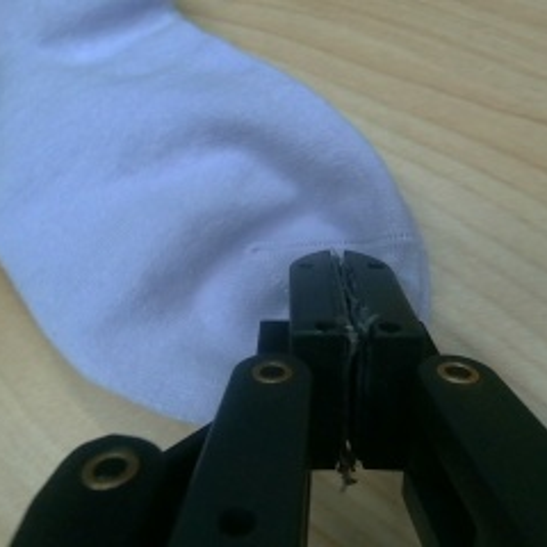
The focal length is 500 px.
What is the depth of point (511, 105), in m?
0.14
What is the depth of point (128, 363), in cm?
9.8
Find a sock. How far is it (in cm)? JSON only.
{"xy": [153, 169], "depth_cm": 11.7}
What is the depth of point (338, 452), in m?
0.08
